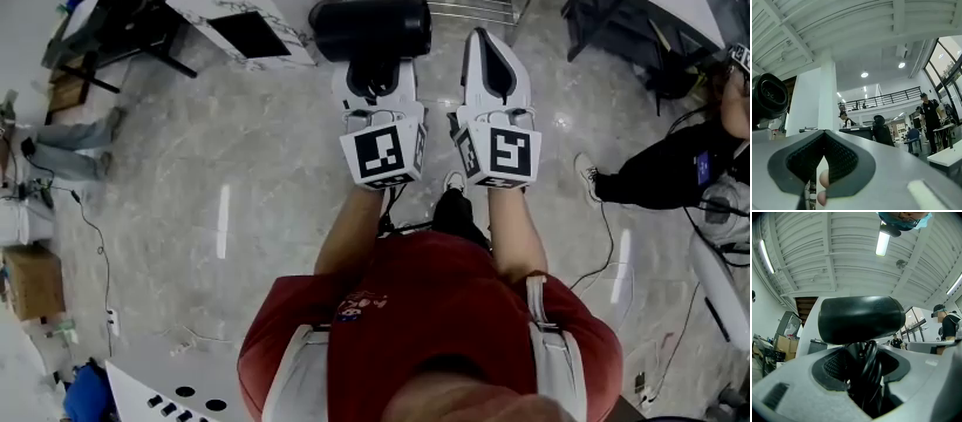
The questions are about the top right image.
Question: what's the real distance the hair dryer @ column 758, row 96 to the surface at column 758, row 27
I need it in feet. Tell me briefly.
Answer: It's about 7.5 ft.

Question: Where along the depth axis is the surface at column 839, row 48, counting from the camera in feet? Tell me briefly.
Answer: Looks like 5.4 ft.

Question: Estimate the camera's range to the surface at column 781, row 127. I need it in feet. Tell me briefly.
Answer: About 6.4 ft.

